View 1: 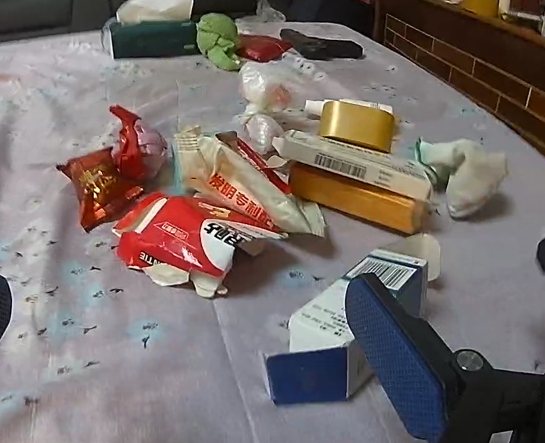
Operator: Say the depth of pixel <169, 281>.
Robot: Around 9.0 inches
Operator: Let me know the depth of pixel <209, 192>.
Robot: Around 10.8 inches
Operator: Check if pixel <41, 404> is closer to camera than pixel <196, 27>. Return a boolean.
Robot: True
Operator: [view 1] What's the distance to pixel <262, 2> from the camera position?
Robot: Around 57.9 inches
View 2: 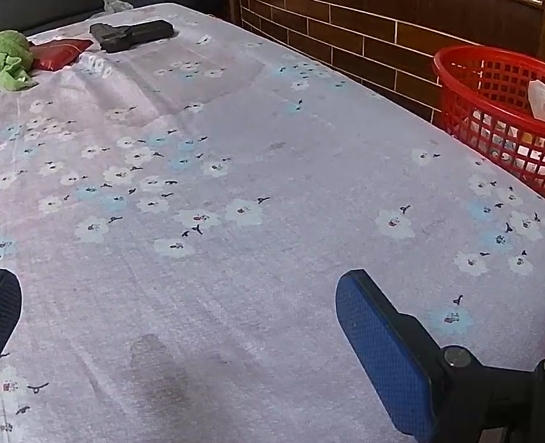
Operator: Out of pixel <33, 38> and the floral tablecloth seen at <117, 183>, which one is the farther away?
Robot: Pixel <33, 38>
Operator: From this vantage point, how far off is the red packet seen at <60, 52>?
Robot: Around 18.6 inches
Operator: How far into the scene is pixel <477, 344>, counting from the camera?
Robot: Around 6.7 inches
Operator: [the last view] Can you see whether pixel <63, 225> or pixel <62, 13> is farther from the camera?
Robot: Pixel <62, 13>
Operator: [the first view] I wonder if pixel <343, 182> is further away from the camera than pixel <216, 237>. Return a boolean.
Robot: True
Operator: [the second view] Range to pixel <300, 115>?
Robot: Around 13.2 inches
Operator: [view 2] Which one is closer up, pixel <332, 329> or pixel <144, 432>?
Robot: Pixel <144, 432>
